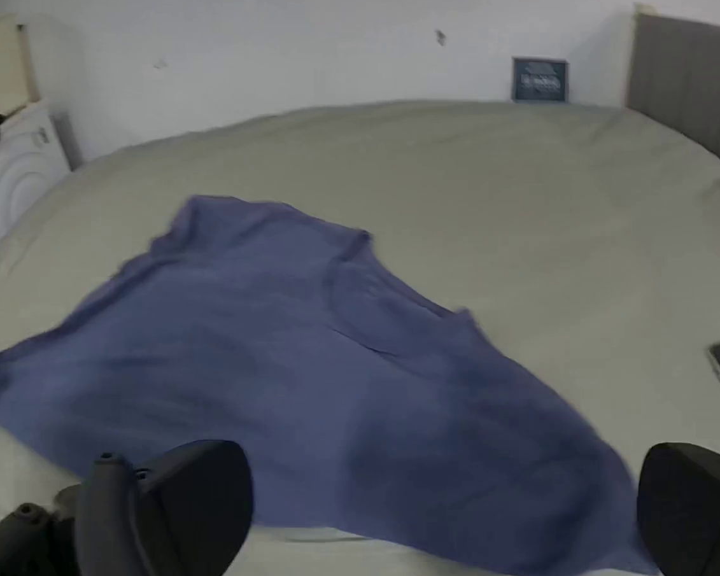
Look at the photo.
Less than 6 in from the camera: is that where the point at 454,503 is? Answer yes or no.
no
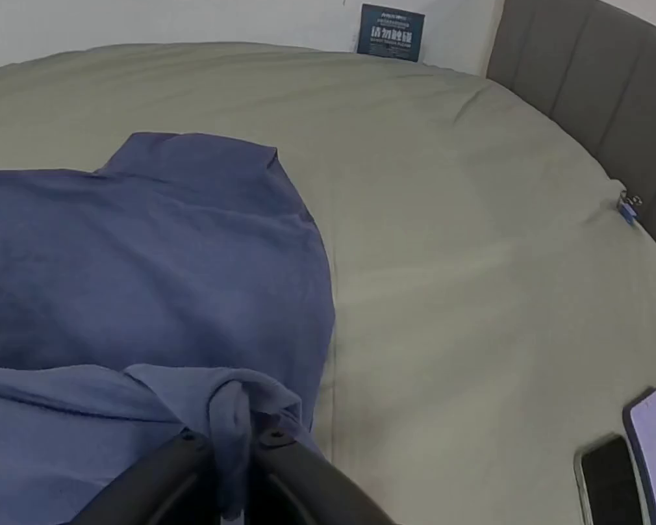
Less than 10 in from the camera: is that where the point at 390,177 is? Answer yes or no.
no
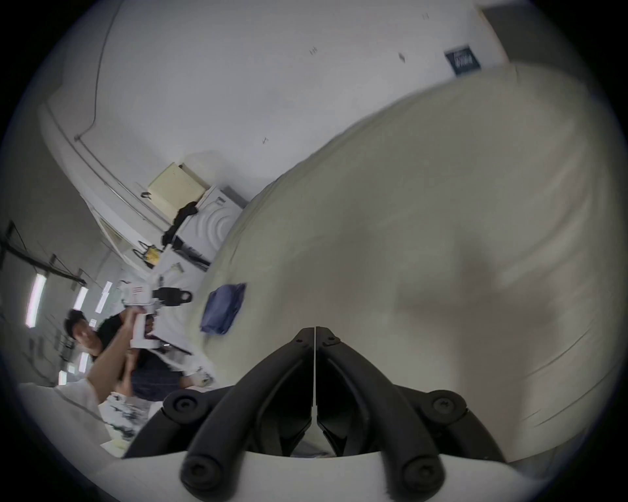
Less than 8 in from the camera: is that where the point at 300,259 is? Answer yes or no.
no
